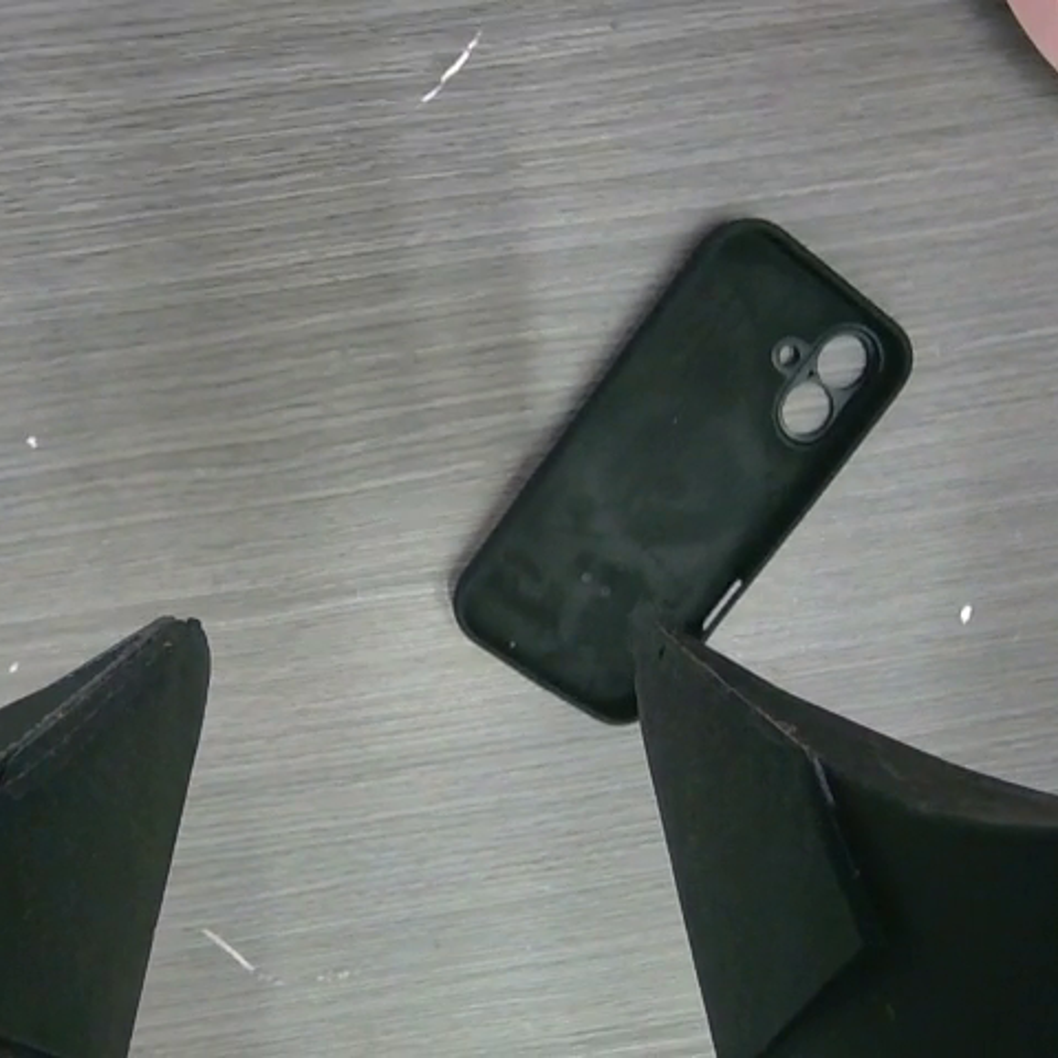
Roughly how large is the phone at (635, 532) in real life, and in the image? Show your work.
Real span ≈ 15.2 cm
Opposite edges: (527, 675), (833, 273)
Apparent span = √((833 − 527)² + (675 − 273)²) = 505 px
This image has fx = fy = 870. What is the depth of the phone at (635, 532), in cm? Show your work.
Distance from the camera = focal length × real span ÷ apparent span = 870 × 15.2 ÷ 505 = 26.2 cm
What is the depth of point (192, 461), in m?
0.258
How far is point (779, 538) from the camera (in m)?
0.273
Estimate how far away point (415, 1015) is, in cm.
31.6
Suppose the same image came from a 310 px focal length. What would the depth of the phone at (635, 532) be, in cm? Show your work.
Distance from the camera = focal length × real span ÷ apparent span = 310 × 15.2 ÷ 505 = 9.3 cm
